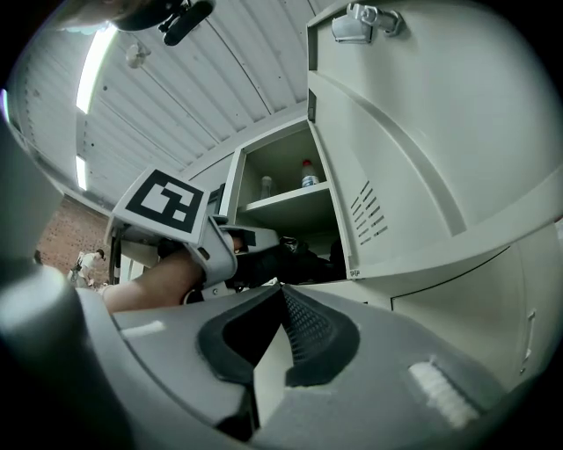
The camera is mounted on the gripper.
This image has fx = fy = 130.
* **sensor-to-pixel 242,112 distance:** 1.08 m
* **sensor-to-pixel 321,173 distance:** 0.47 m
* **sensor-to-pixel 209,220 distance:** 0.11 m
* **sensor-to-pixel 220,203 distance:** 1.44 m
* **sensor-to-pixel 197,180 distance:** 1.55 m
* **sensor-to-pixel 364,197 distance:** 0.14 m
